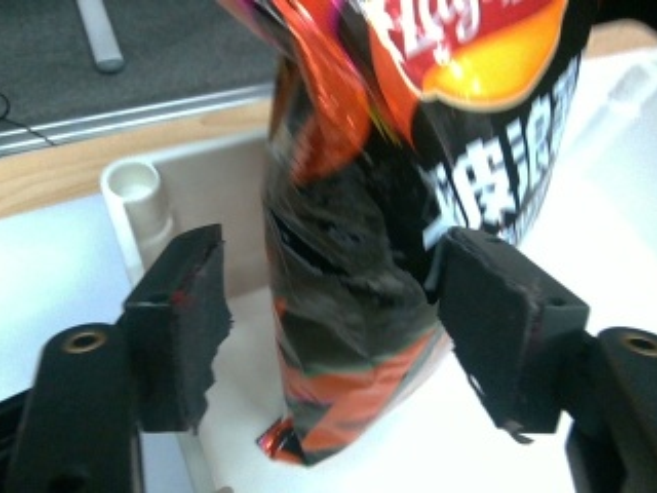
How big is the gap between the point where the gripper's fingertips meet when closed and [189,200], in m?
0.083

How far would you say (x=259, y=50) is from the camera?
1.403 m

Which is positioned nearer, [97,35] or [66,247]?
[66,247]

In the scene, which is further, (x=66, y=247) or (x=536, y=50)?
(x=66, y=247)

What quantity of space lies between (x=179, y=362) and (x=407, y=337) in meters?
0.057

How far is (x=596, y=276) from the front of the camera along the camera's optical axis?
0.890 ft

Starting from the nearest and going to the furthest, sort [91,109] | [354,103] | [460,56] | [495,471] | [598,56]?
[354,103] → [460,56] → [495,471] → [598,56] → [91,109]

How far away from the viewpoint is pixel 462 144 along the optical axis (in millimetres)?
96

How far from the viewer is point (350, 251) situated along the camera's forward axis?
0.097 m

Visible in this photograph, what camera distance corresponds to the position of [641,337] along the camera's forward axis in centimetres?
7.2

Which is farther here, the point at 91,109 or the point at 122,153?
the point at 91,109

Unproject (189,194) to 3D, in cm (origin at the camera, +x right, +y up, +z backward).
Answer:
(-5.4, 2.0, -16.8)

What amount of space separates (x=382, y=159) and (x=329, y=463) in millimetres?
143

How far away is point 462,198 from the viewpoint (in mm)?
98

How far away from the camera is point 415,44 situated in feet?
0.321

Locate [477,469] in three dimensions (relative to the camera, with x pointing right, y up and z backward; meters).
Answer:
(0.065, -0.098, -0.200)

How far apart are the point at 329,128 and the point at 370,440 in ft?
0.514

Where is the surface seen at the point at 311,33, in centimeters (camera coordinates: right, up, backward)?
(-0.3, 3.5, -7.3)

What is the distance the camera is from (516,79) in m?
0.106

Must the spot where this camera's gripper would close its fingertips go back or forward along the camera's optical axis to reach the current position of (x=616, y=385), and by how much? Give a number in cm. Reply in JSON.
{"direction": "back", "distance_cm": 4.9}

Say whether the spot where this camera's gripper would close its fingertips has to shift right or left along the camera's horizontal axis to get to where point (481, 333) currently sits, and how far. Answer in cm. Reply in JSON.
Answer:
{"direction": "right", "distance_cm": 2.8}

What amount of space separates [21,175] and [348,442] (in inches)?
9.13

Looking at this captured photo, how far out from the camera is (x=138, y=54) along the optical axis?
4.212ft

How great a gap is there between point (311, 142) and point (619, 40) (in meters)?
0.499

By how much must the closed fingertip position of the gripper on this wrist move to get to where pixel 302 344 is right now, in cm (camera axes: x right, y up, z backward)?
(-0.8, -2.4, -0.6)

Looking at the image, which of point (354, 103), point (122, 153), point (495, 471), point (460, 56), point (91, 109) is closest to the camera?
point (354, 103)

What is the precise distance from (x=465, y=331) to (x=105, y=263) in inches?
7.12
